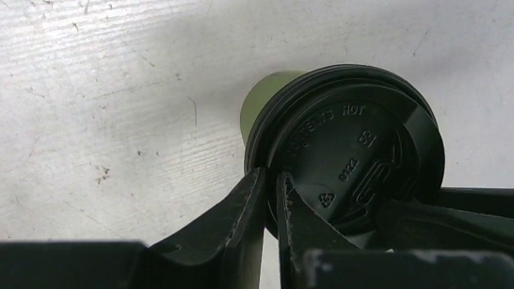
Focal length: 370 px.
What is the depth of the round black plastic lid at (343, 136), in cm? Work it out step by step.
True span: about 8.3 cm
Edge pixels: (278, 93), (434, 197)
Span in pixels = sqrt((434 - 278)^2 + (197 - 93)^2) = 187 px
Distance from the camera = focal length * true span / span in pixels = 370 * 8.3 / 187 = 16.4 cm
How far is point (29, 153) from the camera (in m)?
0.23
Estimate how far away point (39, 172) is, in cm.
23.0
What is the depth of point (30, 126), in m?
0.22
